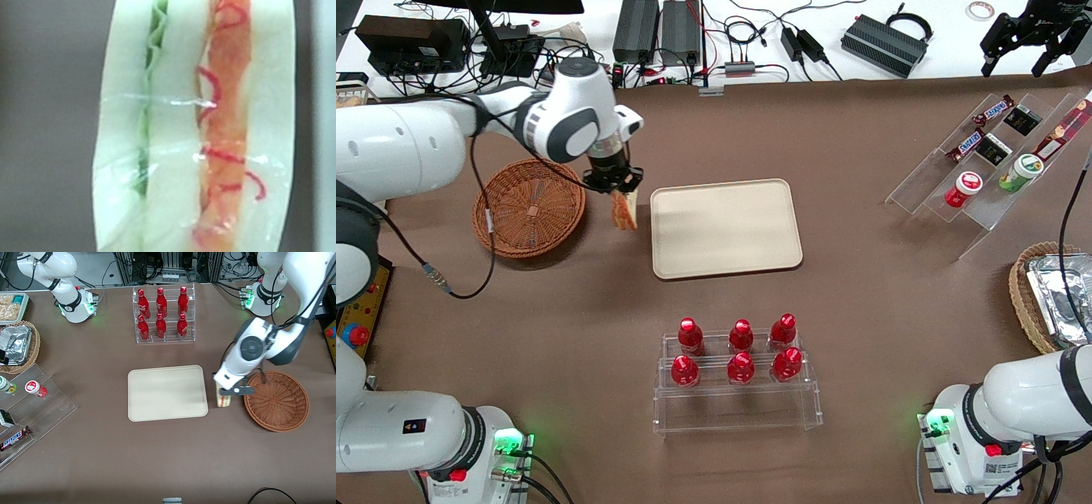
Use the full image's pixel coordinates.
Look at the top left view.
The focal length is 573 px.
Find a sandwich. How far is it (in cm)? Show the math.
Position in the image: (199, 140)
Opposite edges: (93, 177), (290, 181)
Size in the image = sqrt((290 - 93)**2 + (181 - 177)**2) = 197 px
Physical size ~ 4.6 cm
Depth = focal length * physical size / size in the image = 573 * 4.6 / 197 = 13.4 cm
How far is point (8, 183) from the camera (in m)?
0.311
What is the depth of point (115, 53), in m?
0.144
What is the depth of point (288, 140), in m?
0.136
